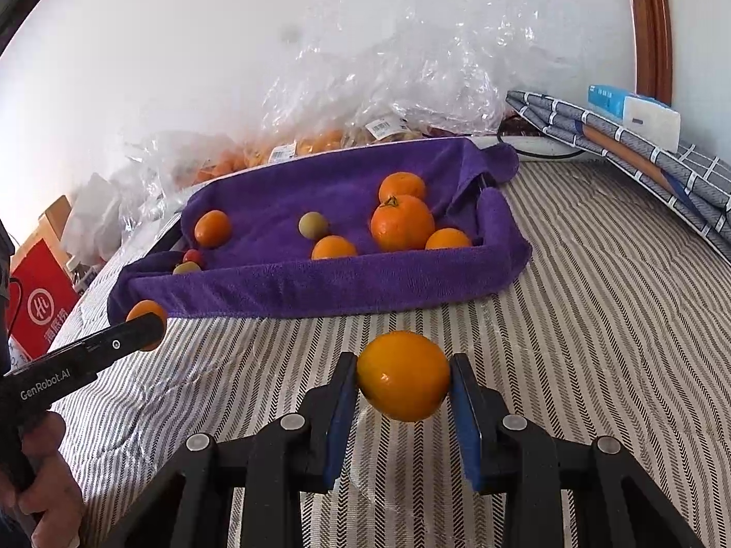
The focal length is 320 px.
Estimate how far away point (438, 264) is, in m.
0.173
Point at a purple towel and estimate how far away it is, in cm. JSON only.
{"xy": [263, 272], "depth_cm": 18.6}
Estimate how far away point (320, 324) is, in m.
0.197
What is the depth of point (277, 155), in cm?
42.6
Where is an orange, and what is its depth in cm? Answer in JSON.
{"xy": [401, 368], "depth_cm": 10.5}
